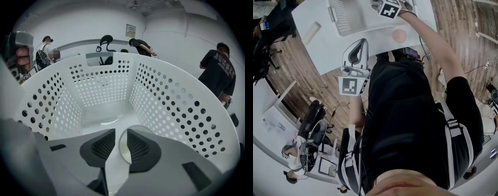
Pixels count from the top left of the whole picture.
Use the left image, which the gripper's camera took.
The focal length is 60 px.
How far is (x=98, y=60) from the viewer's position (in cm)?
213.0

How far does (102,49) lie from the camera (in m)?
1.87

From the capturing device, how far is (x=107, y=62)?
158.8cm

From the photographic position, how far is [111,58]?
5.080 feet

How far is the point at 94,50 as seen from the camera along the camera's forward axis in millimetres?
1768
